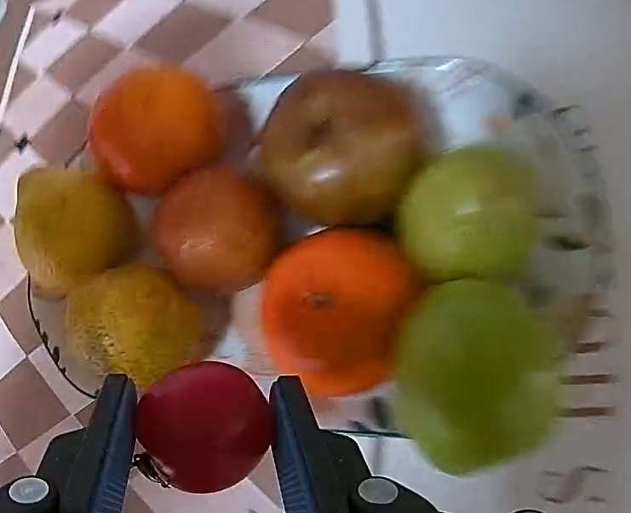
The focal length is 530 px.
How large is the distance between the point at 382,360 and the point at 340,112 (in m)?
0.089

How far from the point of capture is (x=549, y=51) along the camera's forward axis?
23.9 cm

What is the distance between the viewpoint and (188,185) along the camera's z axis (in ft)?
0.681

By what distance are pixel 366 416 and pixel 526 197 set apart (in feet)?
0.327

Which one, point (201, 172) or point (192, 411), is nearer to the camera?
point (192, 411)

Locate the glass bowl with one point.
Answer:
[574,172]

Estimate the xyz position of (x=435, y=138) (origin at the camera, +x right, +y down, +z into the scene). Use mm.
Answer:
(57, -53, 234)

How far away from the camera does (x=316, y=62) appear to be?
10.84 inches

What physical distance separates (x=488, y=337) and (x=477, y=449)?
0.109 ft

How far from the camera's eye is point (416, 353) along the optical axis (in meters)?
0.159

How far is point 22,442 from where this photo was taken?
0.263 m

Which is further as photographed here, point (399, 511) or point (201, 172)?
point (201, 172)

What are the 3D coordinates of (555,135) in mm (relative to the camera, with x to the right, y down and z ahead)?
(103, -49, 201)

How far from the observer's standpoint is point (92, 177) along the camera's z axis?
0.223 m

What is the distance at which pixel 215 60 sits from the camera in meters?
0.296

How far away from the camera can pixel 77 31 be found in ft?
1.131

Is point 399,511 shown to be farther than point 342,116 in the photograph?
No
